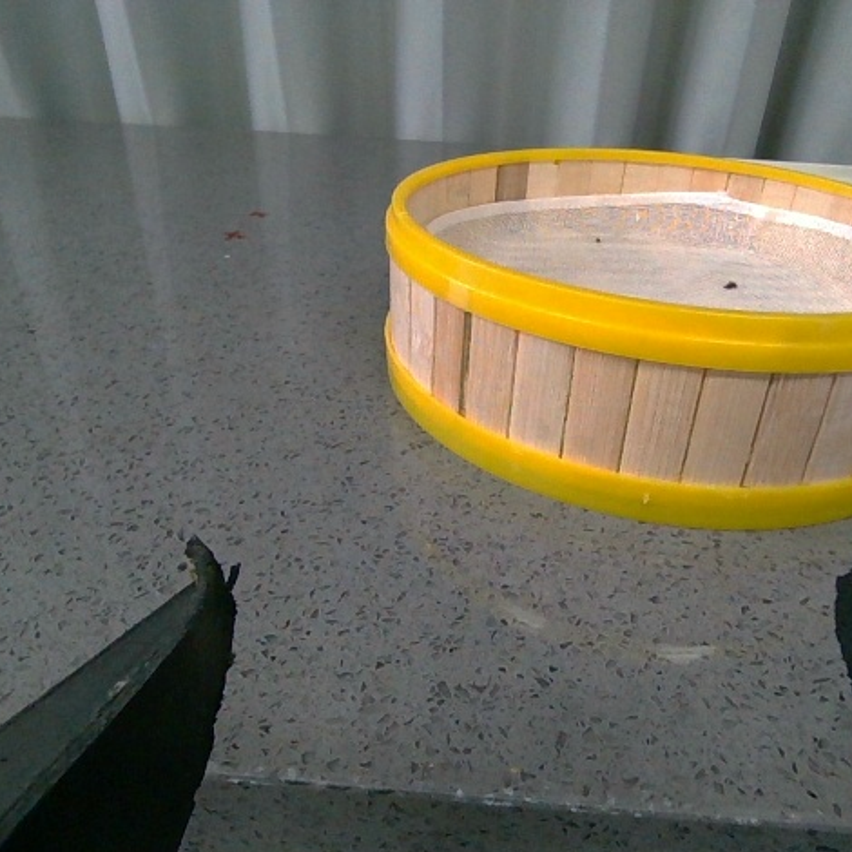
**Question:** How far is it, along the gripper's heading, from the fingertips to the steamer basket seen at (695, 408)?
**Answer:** 10.0 centimetres

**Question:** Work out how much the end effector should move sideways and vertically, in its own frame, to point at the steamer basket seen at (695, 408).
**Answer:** 5.5 centimetres to the right, 2.1 centimetres down

